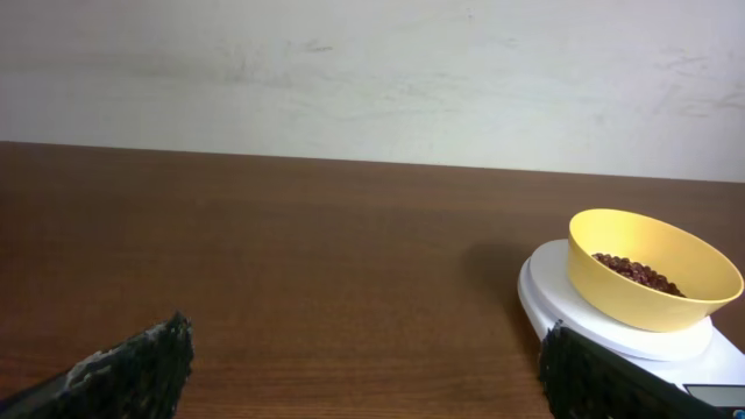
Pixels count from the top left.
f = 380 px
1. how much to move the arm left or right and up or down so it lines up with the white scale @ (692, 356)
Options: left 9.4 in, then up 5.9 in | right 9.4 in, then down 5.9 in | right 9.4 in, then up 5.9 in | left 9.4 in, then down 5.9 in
right 9.4 in, then down 5.9 in
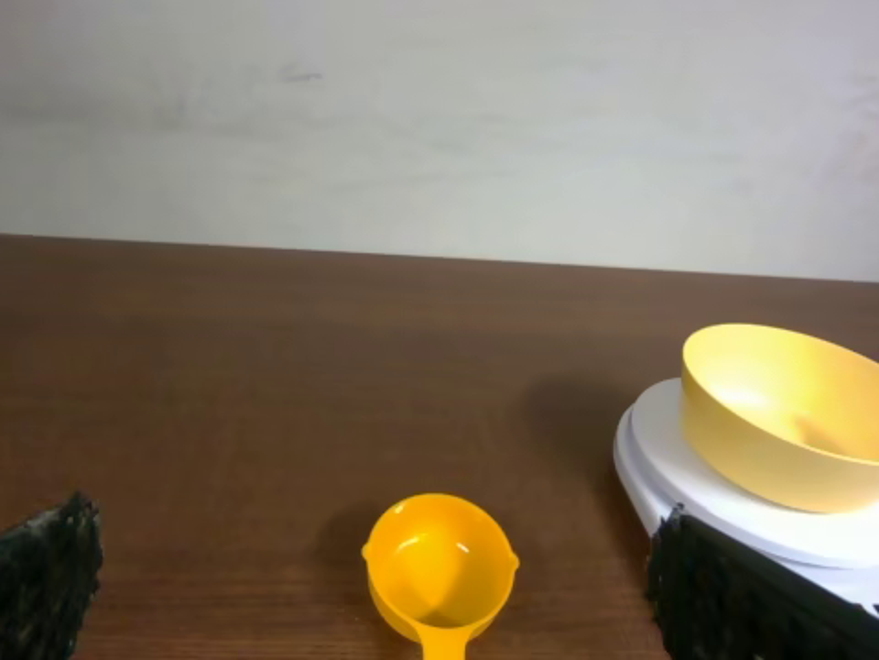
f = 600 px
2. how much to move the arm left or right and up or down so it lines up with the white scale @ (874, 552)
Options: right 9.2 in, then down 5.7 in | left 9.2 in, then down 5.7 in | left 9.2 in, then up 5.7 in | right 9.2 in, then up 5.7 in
right 9.2 in, then down 5.7 in
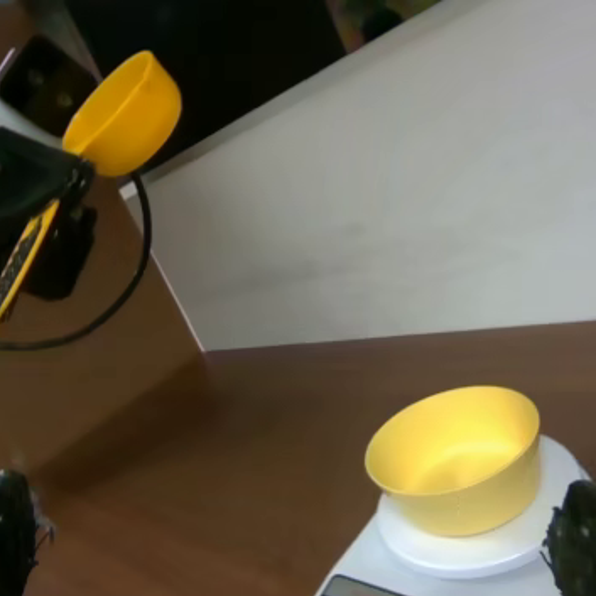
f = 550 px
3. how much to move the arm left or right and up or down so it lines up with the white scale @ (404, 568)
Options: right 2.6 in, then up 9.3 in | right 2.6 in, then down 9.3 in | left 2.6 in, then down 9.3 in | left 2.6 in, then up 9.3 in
right 2.6 in, then down 9.3 in
